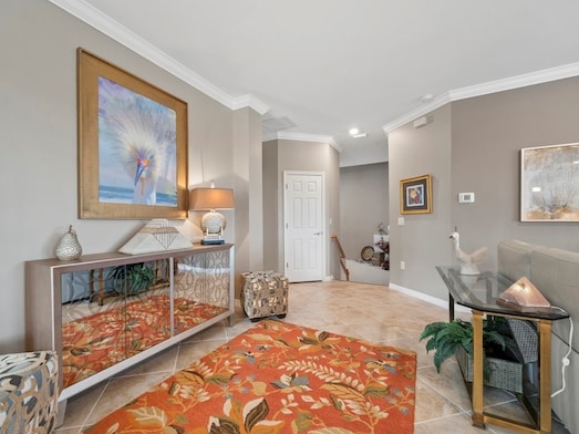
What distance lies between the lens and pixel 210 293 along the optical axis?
241 cm

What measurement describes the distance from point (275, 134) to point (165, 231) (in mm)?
3107

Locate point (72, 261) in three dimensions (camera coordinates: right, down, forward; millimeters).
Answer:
(-1275, 262, 1400)

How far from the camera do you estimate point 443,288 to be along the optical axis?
11.3 ft

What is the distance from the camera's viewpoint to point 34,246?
1438mm

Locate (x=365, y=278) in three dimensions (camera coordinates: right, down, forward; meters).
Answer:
(1.92, 1.60, 6.99)

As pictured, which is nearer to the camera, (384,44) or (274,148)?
(384,44)

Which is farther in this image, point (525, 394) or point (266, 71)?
point (266, 71)

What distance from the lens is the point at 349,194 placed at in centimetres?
828

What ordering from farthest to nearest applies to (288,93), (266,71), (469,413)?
1. (288,93)
2. (266,71)
3. (469,413)

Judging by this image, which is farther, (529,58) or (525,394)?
(529,58)

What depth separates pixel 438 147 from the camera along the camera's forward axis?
3.52 meters

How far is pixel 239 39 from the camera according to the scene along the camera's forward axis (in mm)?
2128

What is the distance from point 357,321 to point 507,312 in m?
1.70

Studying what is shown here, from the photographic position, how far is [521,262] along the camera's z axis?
1.88 m

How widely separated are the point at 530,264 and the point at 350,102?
2.57 meters

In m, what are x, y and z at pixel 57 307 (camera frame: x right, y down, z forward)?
(-1.23, 0.48, 1.26)

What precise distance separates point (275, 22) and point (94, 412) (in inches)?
112

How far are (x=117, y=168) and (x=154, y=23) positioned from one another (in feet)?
3.80

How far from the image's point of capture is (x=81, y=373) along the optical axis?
1383 millimetres

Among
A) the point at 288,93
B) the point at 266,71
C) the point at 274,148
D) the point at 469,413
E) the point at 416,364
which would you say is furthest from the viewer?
the point at 274,148

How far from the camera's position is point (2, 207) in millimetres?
1306

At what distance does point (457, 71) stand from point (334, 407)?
325cm
